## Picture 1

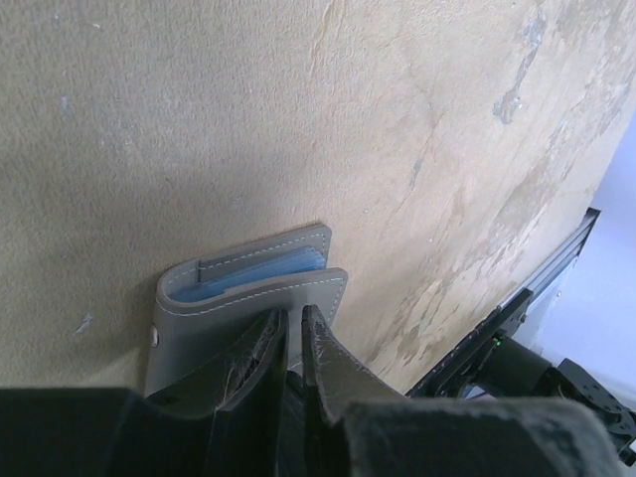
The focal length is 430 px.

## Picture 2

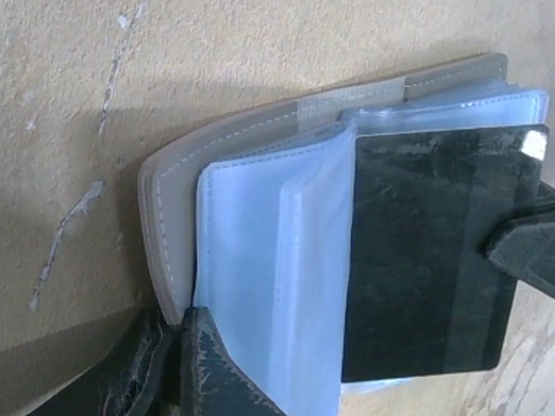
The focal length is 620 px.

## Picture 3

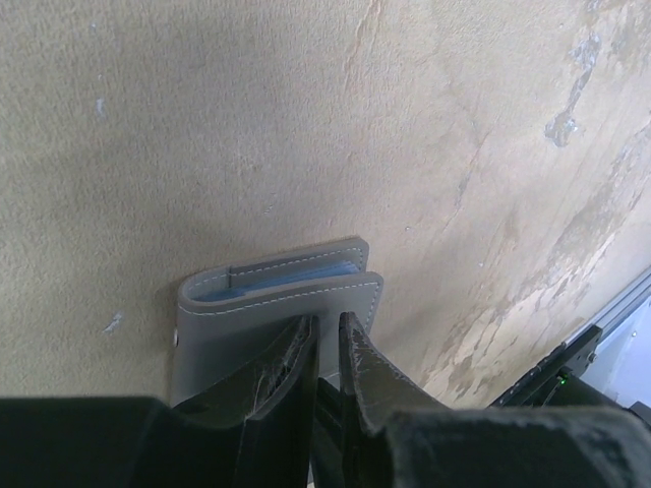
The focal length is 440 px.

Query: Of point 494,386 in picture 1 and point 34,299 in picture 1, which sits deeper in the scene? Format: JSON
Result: {"result": "point 494,386 in picture 1"}
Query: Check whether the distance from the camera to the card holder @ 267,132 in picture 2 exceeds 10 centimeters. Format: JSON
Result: {"result": true}
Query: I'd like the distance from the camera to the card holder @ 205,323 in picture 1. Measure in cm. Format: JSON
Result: {"result_cm": 13.2}
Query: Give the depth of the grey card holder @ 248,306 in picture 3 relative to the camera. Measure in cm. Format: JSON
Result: {"result_cm": 13.6}
